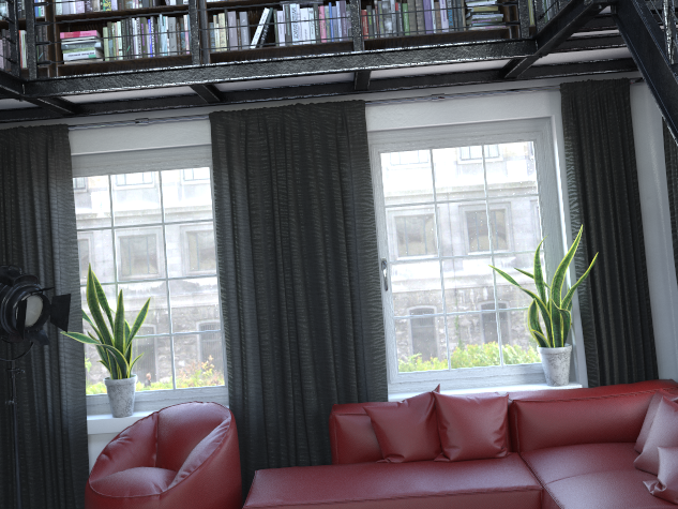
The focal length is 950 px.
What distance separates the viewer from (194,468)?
16.1 ft

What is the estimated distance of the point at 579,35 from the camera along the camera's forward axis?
187 inches

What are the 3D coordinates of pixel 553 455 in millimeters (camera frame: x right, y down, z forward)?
(1107, 1035, 5100)

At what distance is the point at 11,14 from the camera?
4.70 m

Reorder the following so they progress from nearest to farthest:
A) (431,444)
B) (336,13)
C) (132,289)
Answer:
(431,444), (336,13), (132,289)

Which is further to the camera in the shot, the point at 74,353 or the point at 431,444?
the point at 74,353

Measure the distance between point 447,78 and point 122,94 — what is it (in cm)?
193

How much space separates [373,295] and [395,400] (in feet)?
2.08

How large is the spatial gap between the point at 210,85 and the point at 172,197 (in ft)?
2.95

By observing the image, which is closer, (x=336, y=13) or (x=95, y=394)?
(x=336, y=13)

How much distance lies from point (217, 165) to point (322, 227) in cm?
73

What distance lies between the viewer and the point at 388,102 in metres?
5.63

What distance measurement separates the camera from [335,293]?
565 centimetres

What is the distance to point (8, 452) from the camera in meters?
5.72

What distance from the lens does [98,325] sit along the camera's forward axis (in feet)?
18.5

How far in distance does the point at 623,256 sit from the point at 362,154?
1.64 m

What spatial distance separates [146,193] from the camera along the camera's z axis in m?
5.88

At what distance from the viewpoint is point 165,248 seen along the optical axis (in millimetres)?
5875

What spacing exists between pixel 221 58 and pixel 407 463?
2543 millimetres

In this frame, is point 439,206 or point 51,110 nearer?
point 51,110

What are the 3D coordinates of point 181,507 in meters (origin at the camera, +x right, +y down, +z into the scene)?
(-0.78, 1.25, 4.84)

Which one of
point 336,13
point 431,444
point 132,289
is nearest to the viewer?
point 431,444

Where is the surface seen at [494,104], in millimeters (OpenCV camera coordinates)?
(937, -905, 5705)
